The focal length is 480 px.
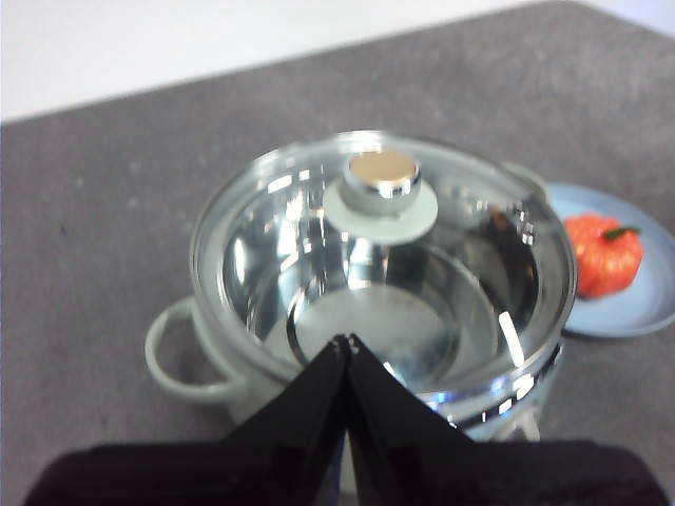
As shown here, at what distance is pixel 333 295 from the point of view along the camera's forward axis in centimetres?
41.1

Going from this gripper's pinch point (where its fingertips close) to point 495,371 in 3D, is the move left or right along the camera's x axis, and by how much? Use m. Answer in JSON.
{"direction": "right", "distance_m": 0.076}

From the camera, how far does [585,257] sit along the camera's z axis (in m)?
0.414

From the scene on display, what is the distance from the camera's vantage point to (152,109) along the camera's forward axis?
70.5cm

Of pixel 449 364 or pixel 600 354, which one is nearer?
pixel 449 364

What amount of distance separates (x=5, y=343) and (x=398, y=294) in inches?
13.67

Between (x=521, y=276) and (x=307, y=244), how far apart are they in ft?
0.545

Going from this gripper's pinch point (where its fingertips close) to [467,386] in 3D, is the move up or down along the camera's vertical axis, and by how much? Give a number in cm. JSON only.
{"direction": "down", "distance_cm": 3.9}

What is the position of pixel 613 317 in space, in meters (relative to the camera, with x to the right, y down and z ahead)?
(0.237, 0.057, 0.427)

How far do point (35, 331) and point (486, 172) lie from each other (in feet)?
1.350

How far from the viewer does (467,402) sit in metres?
0.238

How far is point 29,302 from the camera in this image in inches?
17.87

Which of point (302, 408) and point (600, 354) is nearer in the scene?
point (302, 408)

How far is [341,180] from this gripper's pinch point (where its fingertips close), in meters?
0.185

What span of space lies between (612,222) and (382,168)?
0.925 ft

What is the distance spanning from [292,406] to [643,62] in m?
0.944

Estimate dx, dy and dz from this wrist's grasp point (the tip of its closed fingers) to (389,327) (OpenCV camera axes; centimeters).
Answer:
(3.6, 3.3, 25.8)

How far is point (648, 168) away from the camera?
595mm

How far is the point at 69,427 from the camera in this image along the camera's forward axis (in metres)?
0.368

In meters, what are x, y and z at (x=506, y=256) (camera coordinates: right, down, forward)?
(0.115, 0.002, 0.341)

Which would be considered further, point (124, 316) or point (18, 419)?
point (124, 316)

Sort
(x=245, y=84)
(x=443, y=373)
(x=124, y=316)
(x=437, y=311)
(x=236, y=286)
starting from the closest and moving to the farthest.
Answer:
1. (x=236, y=286)
2. (x=443, y=373)
3. (x=437, y=311)
4. (x=124, y=316)
5. (x=245, y=84)

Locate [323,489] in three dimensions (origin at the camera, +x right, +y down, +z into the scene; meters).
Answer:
(-0.004, 0.046, 0.093)

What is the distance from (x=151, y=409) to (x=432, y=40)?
78.2 cm

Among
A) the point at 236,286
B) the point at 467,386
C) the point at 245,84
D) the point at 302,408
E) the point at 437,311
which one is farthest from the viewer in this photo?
the point at 245,84

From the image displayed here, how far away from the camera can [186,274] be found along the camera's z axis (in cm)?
47.7

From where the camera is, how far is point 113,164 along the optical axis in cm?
60.5
